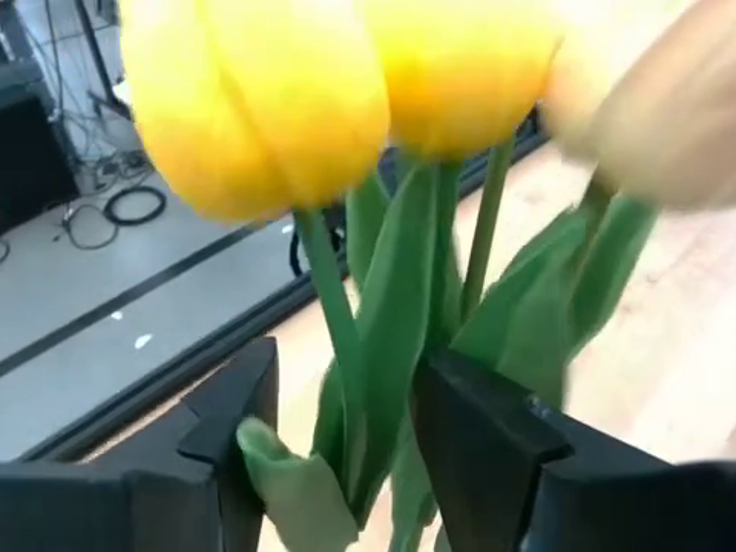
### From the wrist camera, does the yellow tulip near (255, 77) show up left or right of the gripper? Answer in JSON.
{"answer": "left"}

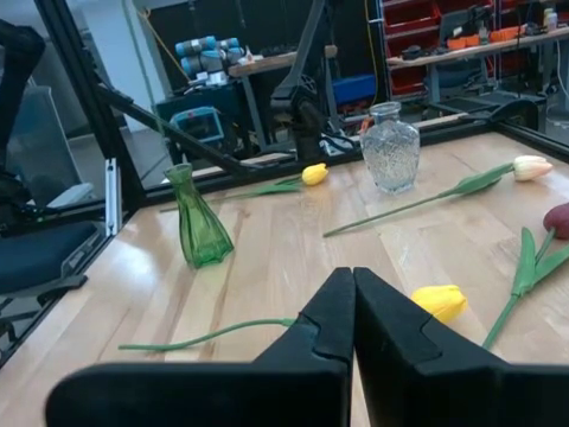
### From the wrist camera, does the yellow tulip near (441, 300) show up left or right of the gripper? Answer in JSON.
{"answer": "right"}

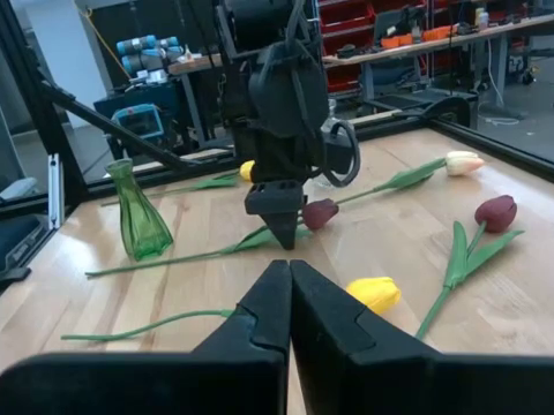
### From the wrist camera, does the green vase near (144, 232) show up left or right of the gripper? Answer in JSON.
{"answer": "left"}

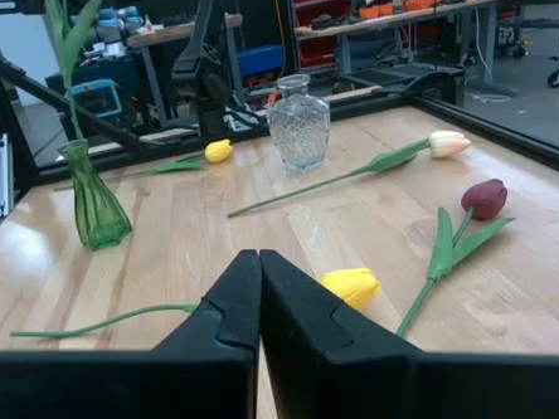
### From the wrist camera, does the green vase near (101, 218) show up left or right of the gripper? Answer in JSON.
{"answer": "left"}

